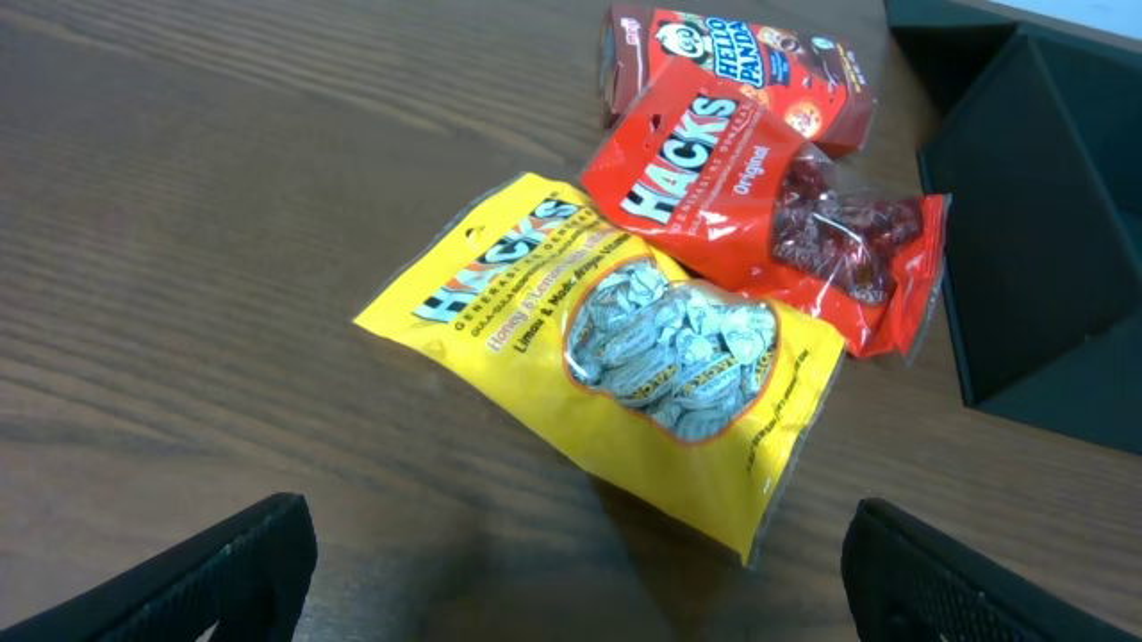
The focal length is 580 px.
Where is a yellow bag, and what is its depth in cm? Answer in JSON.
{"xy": [664, 375], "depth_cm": 18.9}
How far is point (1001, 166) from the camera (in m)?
0.271
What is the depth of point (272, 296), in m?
0.226
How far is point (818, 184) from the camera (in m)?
0.248
